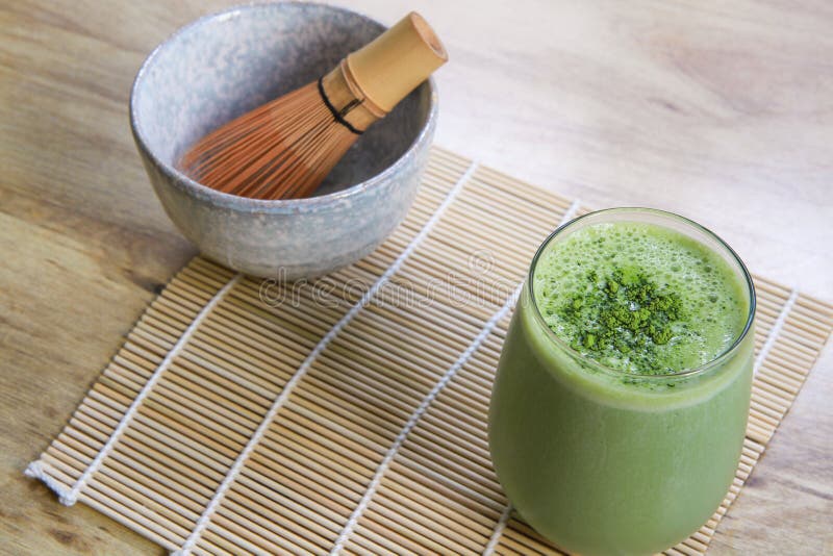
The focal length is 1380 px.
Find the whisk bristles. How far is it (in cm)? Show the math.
Location: (272, 149)
Edge pixels: (188, 174), (357, 130)
Apparent size = √((357 - 188)² + (174 - 130)²) = 175 px
Actual size ≈ 6.9 cm
Distance from the camera = focal length × actual size / apparent size = 1380 × 6.9 / 175 = 54.4 cm
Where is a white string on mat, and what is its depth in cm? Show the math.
Location: (132, 409)
Edge pixels: (55, 493), (241, 276)
Apparent size = √((241 - 55)² + (493 - 276)²) = 286 px
Actual size ≈ 10.2 cm
Distance from the camera = focal length × actual size / apparent size = 1380 × 10.2 / 286 = 49.2 cm
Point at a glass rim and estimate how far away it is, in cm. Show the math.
Location: (619, 371)
Edge pixels: (527, 275), (752, 323)
Apparent size = √((752 - 527)² + (323 - 275)²) = 230 px
Actual size ≈ 6.9 cm
Distance from the camera = focal length × actual size / apparent size = 1380 × 6.9 / 230 = 41.4 cm
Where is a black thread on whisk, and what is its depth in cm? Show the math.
Location: (342, 111)
Edge pixels: (319, 78), (361, 133)
Apparent size = √((361 - 319)² + (133 - 78)²) = 69 px
Actual size ≈ 2.7 cm
Distance from the camera = focal length × actual size / apparent size = 1380 × 2.7 / 69 = 54.0 cm
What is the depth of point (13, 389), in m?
0.519
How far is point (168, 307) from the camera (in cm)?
54.4
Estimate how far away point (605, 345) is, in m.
0.430
